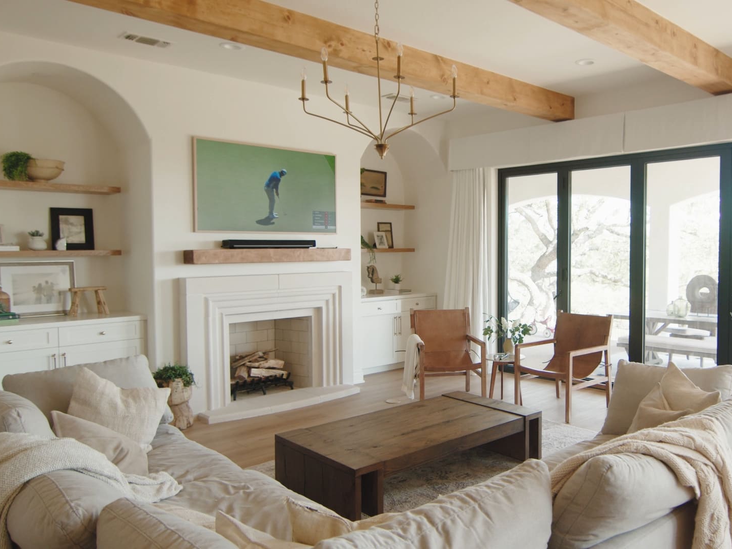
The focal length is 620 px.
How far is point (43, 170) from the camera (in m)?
4.47
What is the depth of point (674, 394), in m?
2.62
